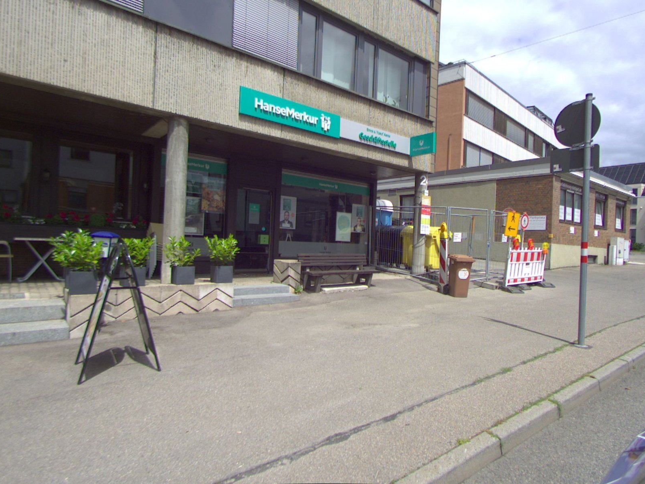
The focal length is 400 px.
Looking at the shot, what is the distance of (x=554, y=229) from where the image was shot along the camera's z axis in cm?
1664

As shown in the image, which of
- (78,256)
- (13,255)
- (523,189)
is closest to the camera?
(78,256)

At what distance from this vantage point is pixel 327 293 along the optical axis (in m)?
8.17

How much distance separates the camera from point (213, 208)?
9755 mm

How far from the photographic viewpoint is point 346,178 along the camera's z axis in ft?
40.3

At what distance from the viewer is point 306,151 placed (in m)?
9.52

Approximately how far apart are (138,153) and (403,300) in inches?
254

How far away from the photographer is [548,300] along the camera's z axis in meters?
8.67

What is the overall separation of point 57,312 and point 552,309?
317 inches

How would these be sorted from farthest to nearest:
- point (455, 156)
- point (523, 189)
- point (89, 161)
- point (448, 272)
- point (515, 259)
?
point (455, 156) → point (523, 189) → point (89, 161) → point (515, 259) → point (448, 272)

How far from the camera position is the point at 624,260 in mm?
20916

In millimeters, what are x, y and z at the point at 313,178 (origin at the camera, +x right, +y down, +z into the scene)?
(-263, -1766, 11558)

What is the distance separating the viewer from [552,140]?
35.0 metres

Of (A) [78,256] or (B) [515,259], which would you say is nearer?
(A) [78,256]

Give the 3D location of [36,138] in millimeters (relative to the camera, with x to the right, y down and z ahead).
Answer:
(-5454, -1889, 7701)

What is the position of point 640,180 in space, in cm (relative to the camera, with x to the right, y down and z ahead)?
(4413, -822, 5474)

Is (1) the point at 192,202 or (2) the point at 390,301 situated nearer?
(2) the point at 390,301

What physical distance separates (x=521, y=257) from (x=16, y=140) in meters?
13.1

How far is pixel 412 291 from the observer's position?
909cm

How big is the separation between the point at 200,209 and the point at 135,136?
207 cm

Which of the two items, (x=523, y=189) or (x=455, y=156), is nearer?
(x=523, y=189)

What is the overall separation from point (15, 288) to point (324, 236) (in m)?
7.90

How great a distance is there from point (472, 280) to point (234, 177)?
6943mm
